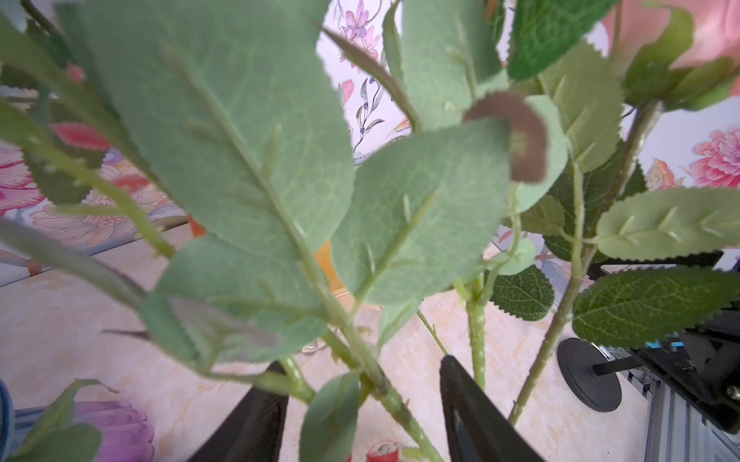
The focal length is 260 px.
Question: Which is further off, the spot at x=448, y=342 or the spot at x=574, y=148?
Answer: The spot at x=448, y=342 lies farther out.

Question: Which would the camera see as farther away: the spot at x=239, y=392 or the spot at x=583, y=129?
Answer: That would be the spot at x=239, y=392.

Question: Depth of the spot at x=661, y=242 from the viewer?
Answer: The spot at x=661, y=242 sits about 0.088 metres away.

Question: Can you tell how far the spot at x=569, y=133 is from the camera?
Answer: The depth is 0.096 metres.

